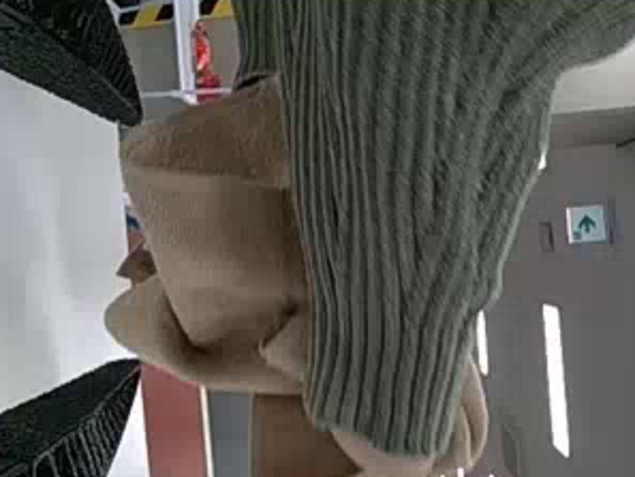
**At what distance from the camera does pixel (11, 93) appear? Tell me briefly.**
16.0 inches or so.

**At what distance from the camera does pixel (497, 386) appear? Tell me briefly.**
226.5 inches or so.

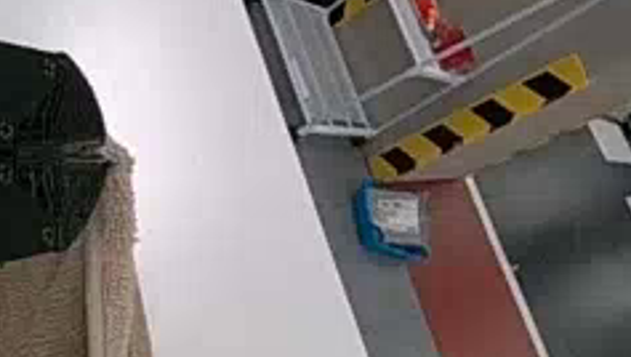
**At what distance from the camera does pixel (315, 321) appear? Tell me briefly.**
14.5 inches or so.

**At what distance from the camera does pixel (541, 195) appear? Tell me briefly.**
149.9 inches or so.

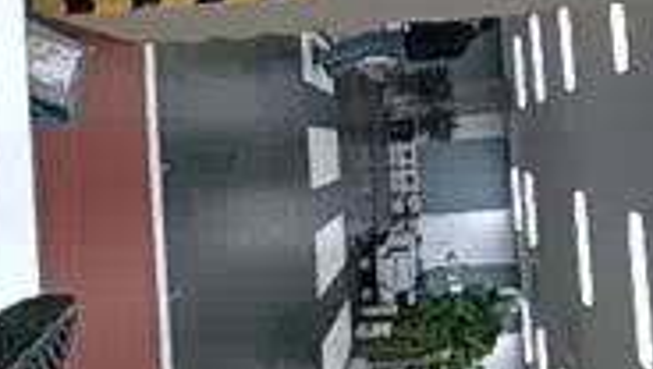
**At what distance from the camera does pixel (299, 58) appear? Tell me briefly.**
260.2 inches or so.

**At what distance from the camera does pixel (175, 214) appear? Tell me briefly.**
135.2 inches or so.

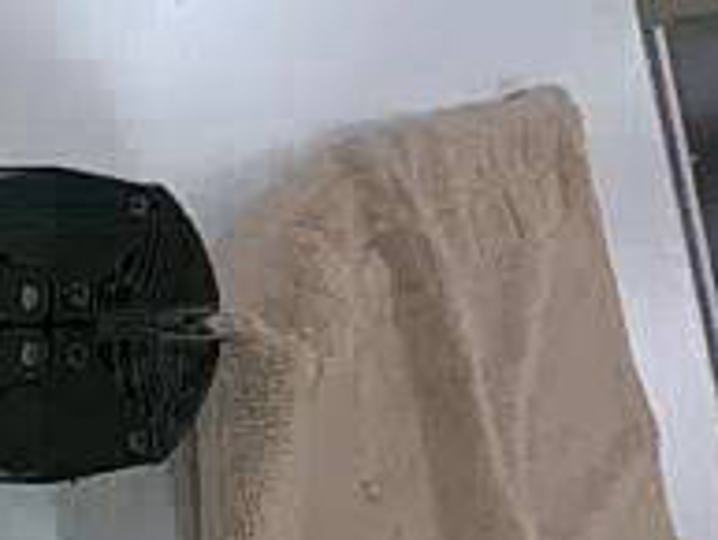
**At what distance from the camera does pixel (678, 113) appear? Tell me briefly.**
116.4 inches or so.

**At what distance from the camera does pixel (418, 385) appear? Tell me briefly.**
13.2 inches or so.

